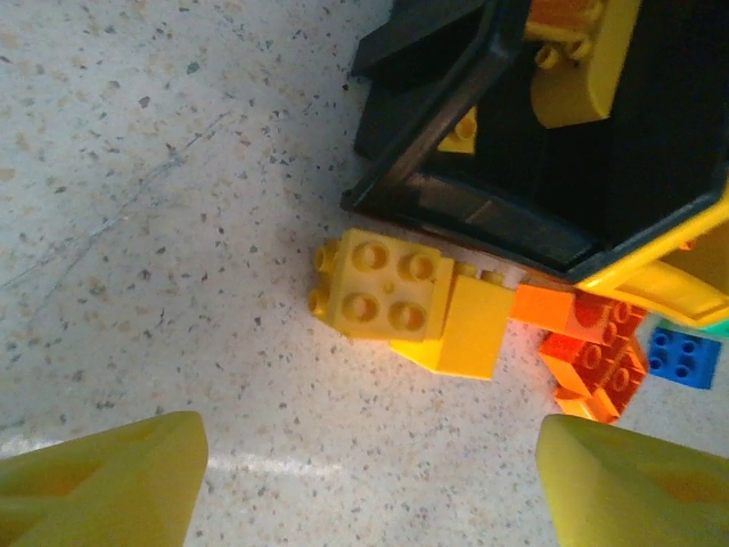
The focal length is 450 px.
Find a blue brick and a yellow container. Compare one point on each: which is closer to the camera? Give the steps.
Blue brick: at (681, 358), depth ≈ 27.9 cm
Yellow container: at (672, 282), depth ≈ 21.2 cm
Comparison: 21.2 < 27.9
Closer: yellow container
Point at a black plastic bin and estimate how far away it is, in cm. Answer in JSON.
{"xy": [565, 199], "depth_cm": 20.0}
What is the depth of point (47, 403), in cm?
13.4
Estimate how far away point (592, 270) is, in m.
0.188
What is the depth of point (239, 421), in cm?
16.4
